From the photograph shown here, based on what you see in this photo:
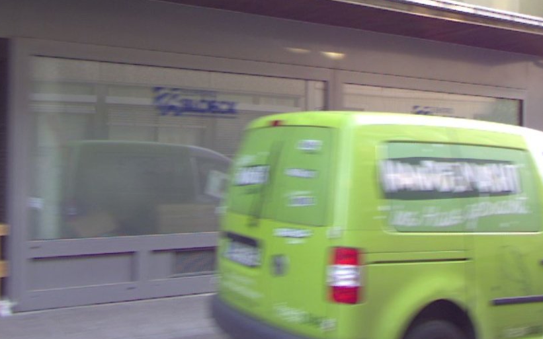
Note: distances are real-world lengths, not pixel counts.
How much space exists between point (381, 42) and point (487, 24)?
1.34 meters

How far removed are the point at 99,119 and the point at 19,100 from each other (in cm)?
83

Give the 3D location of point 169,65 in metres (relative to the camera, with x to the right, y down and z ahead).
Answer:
(-1.10, -1.08, 6.96)

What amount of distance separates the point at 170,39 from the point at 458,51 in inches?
174

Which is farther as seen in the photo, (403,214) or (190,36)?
(190,36)

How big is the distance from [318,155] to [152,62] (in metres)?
3.60

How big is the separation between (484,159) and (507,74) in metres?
6.10

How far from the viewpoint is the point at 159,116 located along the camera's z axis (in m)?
6.92

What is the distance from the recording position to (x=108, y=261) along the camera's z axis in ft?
21.3

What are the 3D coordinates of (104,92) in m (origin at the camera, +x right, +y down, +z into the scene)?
(-1.68, -0.74, 6.49)

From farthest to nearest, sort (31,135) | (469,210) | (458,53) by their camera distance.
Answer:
(458,53)
(31,135)
(469,210)

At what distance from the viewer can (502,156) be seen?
4.34m

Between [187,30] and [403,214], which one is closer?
[403,214]

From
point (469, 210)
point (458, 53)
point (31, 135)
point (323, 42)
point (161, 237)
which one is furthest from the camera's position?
point (458, 53)

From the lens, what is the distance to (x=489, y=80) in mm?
9581

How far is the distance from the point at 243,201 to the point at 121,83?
3006mm

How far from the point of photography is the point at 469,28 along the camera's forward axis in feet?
28.2

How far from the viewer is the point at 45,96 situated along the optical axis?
6.26 m

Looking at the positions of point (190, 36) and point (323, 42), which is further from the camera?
point (323, 42)

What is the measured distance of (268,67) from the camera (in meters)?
7.53

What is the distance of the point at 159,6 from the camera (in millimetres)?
6758

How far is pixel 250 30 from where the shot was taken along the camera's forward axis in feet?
24.3

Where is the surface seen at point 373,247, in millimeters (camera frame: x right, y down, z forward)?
(566, 420, 3674)
